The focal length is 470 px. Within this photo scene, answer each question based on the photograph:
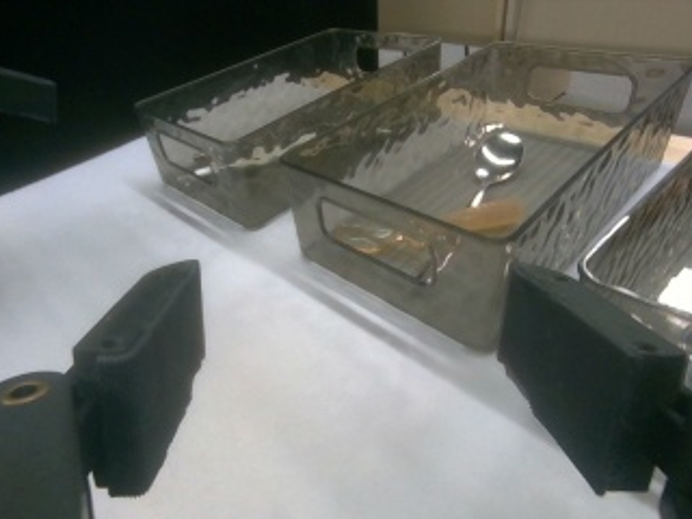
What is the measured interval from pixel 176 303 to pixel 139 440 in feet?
0.067

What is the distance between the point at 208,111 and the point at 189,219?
5.34 inches

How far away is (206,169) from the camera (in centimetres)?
36.6

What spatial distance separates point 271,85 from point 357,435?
40.4cm

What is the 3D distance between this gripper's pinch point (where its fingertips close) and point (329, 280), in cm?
20.2

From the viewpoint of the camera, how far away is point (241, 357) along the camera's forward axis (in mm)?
268

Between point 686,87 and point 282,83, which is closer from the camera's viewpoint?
point 686,87

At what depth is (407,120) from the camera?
375mm

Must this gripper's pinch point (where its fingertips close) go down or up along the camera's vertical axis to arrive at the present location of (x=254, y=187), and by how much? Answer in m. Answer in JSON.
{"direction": "up", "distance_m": 0.061}

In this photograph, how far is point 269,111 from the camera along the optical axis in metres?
0.520

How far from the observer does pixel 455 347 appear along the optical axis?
0.262 metres

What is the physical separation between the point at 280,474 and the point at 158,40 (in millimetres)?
797

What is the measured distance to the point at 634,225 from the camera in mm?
219

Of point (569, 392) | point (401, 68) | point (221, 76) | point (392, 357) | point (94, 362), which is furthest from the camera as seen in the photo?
point (221, 76)

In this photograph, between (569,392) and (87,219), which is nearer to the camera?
(569,392)

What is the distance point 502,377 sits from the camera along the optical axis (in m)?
0.245

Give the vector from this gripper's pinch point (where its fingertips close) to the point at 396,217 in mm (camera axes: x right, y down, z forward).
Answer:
(25, -28, 127)

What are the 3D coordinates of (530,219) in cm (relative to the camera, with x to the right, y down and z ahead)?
(8.2, -1.8, 21.7)

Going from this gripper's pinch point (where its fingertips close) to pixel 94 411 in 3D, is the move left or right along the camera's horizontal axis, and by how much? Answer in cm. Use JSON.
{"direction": "left", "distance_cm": 3.1}

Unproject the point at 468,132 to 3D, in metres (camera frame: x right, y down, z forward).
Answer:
(0.113, -0.119, 0.451)

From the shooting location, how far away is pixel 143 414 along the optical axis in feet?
0.192

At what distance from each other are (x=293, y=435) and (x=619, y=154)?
241 mm

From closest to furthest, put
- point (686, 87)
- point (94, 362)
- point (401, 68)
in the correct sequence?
point (94, 362) < point (686, 87) < point (401, 68)

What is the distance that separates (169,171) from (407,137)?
21.5 centimetres

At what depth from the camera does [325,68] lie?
0.559 m

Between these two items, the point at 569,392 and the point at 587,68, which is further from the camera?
the point at 587,68

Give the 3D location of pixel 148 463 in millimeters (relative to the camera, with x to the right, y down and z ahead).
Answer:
(-27, 28, 62)
